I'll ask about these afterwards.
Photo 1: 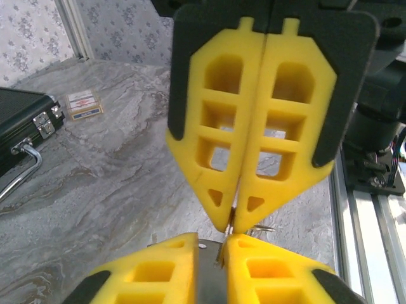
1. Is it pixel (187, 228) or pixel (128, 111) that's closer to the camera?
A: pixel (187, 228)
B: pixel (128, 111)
A
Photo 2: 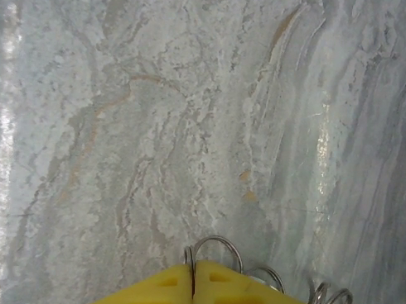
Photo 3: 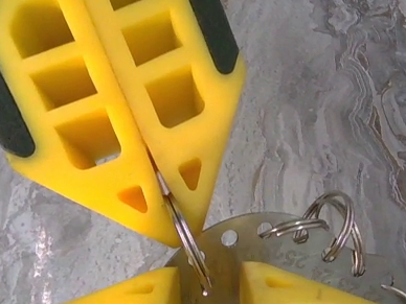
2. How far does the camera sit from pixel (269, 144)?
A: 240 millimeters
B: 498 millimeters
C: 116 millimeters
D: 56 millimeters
A
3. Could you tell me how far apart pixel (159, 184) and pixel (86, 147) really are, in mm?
19 millimeters
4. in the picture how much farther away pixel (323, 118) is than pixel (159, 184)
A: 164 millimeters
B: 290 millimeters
A
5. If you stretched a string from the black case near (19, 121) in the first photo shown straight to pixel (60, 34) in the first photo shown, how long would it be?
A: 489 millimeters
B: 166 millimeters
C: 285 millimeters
A
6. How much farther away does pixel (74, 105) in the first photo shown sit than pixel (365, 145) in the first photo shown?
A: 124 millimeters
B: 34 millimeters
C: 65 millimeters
A
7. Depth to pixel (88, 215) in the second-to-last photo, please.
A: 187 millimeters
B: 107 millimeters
B
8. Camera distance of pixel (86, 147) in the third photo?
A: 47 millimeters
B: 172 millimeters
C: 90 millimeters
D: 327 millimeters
C
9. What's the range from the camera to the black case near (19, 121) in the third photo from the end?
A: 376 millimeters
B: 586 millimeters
A
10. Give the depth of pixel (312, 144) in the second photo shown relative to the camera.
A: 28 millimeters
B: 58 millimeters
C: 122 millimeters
C
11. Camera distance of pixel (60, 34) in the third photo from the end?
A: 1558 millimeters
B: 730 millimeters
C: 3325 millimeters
B
